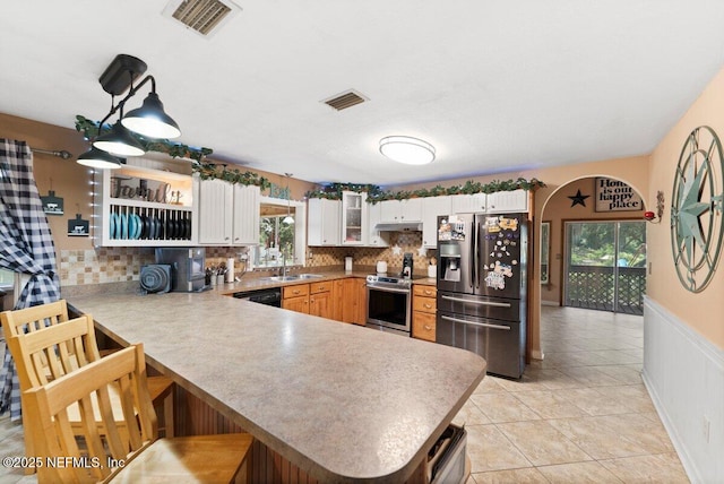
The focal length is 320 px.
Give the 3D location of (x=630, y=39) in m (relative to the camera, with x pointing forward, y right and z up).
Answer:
(1.51, 1.25, 0.95)

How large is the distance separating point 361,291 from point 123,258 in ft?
9.35

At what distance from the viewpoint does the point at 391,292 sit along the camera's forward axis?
4359 millimetres

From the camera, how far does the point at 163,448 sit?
1.15 metres

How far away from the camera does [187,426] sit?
1.60m

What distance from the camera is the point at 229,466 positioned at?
1.07 m

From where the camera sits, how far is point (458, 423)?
255 cm

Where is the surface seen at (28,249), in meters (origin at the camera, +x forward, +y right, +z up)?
(2.44, -2.52, -0.06)

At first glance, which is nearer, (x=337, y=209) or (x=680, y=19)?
(x=680, y=19)

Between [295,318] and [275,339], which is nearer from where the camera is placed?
[275,339]

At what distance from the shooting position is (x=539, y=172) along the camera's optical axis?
3.96 metres

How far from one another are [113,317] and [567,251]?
26.1 feet

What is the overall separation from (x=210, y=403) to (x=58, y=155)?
9.40 ft

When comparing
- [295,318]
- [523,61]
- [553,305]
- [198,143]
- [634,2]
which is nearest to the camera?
[634,2]

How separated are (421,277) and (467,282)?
1.11 meters

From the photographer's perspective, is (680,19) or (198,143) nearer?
(680,19)

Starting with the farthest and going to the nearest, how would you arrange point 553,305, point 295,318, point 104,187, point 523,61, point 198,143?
1. point 553,305
2. point 198,143
3. point 104,187
4. point 295,318
5. point 523,61

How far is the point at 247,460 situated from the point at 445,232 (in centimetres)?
310

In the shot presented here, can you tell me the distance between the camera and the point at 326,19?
142cm

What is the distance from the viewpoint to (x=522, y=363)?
11.2ft

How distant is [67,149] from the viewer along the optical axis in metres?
2.75

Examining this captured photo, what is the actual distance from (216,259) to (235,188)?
897mm

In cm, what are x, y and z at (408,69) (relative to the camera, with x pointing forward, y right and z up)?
(180, 26, 96)
